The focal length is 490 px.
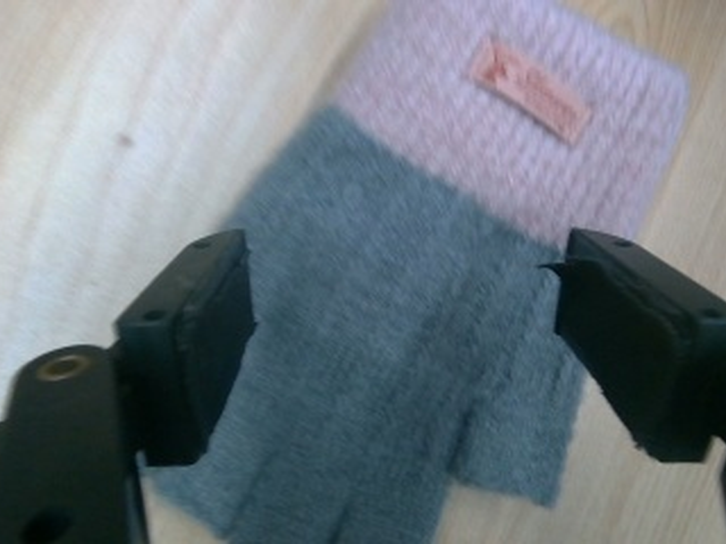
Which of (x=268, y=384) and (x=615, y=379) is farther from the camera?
(x=268, y=384)

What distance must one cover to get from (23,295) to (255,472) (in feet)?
0.256

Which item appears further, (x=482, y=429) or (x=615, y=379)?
(x=482, y=429)

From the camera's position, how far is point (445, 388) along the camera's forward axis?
0.454 ft

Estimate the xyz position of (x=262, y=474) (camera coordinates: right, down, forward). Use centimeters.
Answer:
(-2.7, 5.4, 13.1)

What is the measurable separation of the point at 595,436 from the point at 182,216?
136 mm

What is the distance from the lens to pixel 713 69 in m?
0.163

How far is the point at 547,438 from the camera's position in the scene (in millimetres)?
142

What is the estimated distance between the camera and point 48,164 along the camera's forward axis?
0.138 meters

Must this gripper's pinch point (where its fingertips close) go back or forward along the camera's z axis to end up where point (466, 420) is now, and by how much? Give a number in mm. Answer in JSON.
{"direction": "forward", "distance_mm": 26}

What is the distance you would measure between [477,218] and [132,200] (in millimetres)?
99

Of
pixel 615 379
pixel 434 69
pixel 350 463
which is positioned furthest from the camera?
pixel 434 69

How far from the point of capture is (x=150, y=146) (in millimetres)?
141

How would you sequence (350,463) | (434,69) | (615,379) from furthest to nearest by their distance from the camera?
(434,69) > (350,463) > (615,379)

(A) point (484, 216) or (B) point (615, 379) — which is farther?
(A) point (484, 216)

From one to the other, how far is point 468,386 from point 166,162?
0.107 meters

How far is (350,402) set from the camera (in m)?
0.134

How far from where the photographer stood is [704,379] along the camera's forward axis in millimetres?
71

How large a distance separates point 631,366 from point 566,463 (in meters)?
0.074

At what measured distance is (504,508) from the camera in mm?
139

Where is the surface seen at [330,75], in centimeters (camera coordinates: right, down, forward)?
(-1.0, -6.0, 15.0)

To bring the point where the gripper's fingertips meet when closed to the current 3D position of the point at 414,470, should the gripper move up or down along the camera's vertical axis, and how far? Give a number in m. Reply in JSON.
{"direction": "down", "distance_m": 0.047}

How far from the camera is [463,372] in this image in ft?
0.459

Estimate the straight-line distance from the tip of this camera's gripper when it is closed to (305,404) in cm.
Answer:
4.5

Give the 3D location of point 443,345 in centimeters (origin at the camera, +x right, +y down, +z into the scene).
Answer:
(2.3, 2.1, 14.0)

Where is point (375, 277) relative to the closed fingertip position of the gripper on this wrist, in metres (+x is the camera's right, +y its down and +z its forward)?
(-0.008, -0.006, 0.027)

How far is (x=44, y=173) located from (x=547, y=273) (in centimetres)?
14.7
